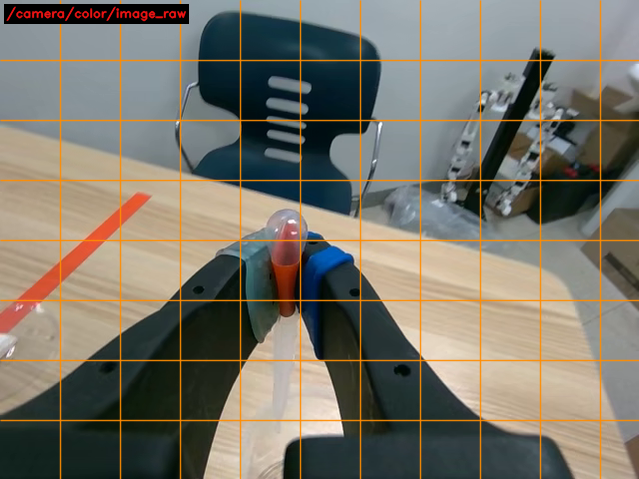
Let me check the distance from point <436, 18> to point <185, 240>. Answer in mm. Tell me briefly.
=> Straight-line distance, point <436, 18> to point <185, 240>: 1240 mm.
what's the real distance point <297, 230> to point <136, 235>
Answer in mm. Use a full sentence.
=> A straight line from point <297, 230> to point <136, 235> would be 379 mm long.
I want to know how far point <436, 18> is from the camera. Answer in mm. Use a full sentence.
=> Point <436, 18> lies at roughly 1284 mm from the camera.
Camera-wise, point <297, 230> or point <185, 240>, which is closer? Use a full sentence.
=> Of point <297, 230> and point <185, 240>, the camera is closer to point <297, 230>.
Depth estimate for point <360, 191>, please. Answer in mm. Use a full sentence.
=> Relative to the camera, point <360, 191> sits at a depth of 1638 mm.
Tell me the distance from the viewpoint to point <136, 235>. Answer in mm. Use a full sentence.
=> Measured from the camera, point <136, 235> is 425 mm away.
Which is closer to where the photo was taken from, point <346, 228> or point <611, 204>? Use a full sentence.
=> Of point <346, 228> and point <611, 204>, the one in front from the camera's view is point <346, 228>.
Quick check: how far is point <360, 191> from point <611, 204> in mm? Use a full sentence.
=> Point <360, 191> and point <611, 204> sit about 1147 mm from each other.
